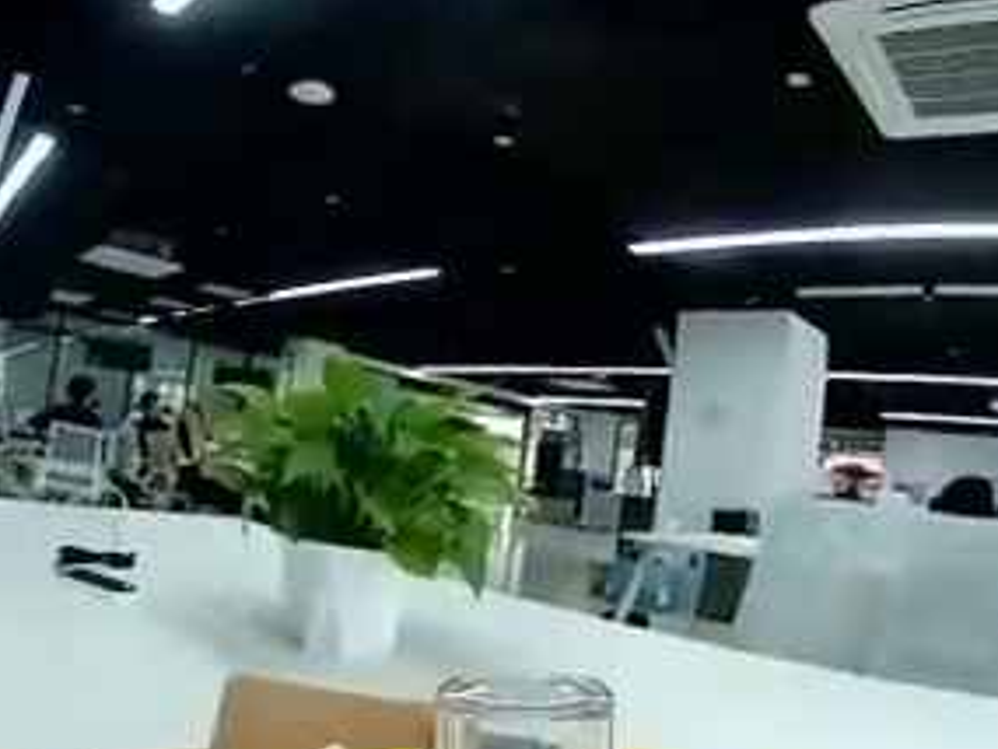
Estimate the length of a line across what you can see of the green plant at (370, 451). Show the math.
Physical size ≈ 18.9 cm
Edge pixels: (333, 543), (396, 387)
Size in pixels = √((396 − 333)² + (543 − 387)²) = 168 px
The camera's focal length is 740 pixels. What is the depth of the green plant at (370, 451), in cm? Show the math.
Distance from the camera = focal length × physical size / size in pixels = 740 × 18.9 / 168 = 83.2 cm
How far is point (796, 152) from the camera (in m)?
3.129
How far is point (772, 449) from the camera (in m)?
5.284
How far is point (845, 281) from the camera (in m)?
4.831
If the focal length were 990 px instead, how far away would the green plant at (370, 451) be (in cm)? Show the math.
Distance from the camera = focal length × physical size / size in pixels = 990 × 18.9 / 168 = 111.4 cm
